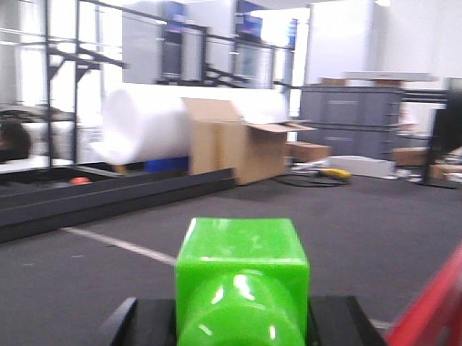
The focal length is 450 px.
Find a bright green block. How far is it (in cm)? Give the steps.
Location: (241, 269)
Opposite edges: (177, 327), (306, 328)
Span in pixels = √((306 - 177)² + (328 - 327)²) = 129 px
Physical span ≈ 2.9 cm
Depth = focal length · physical span / span in pixels = 450 · 2.9 / 129 = 10.1 cm
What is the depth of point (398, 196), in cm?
172.0
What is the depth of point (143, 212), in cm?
139.2
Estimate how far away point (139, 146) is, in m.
1.906
